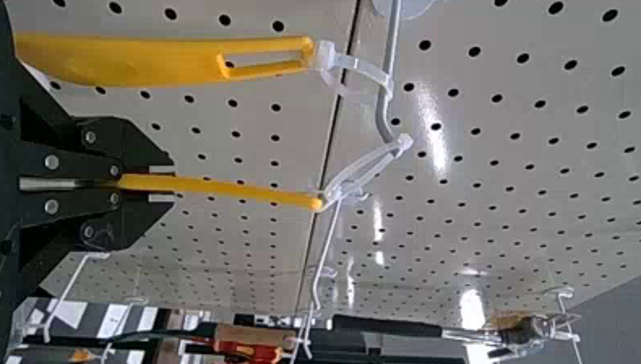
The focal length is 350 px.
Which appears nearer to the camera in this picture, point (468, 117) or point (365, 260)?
point (468, 117)

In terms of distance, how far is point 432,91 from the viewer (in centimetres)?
22.4

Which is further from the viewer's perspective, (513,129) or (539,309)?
(539,309)

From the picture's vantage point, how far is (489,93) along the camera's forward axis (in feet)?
0.734

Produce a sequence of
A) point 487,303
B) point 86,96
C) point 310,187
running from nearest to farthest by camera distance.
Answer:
point 86,96
point 310,187
point 487,303

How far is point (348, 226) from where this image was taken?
36.3 centimetres

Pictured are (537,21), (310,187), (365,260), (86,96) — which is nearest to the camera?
(537,21)

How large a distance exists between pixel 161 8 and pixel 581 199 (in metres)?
0.355

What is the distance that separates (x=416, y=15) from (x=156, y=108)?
17.6 centimetres

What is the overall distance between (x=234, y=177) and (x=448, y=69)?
0.185 meters

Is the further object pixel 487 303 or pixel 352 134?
pixel 487 303

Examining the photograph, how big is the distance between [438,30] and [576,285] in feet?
1.461

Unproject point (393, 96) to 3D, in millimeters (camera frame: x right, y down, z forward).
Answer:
(47, -55, 228)

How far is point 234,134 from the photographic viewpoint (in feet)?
0.847

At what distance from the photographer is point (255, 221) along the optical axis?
1.165 feet

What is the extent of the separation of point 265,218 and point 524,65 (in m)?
0.248

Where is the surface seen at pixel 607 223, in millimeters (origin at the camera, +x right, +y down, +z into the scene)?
(277, 40, 340)

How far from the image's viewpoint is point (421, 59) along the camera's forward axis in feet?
0.675

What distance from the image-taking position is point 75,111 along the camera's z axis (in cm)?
24.4

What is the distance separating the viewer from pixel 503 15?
0.184 m

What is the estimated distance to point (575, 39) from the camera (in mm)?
194

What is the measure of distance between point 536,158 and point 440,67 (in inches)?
4.82

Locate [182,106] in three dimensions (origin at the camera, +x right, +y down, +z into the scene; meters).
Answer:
(-0.094, -0.052, 0.239)
